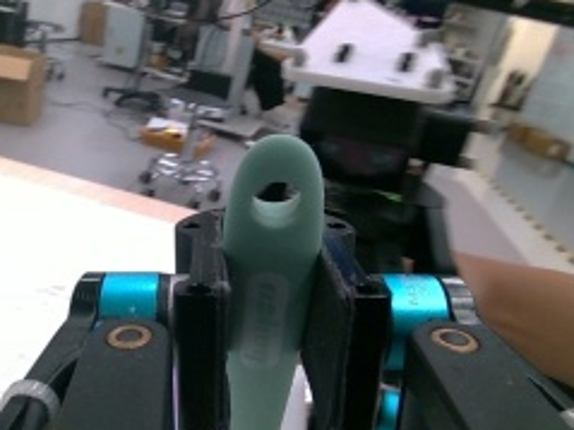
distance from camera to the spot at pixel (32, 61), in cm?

259.2 cm from the camera.

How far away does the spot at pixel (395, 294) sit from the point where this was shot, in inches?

I'd say 3.3 in.

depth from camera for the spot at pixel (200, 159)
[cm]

I'd say 270.4 cm.

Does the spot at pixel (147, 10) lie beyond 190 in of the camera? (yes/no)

No.

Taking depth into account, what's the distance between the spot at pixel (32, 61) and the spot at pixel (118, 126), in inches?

Best guess: 26.4 in.

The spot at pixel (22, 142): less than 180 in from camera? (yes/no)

Yes.

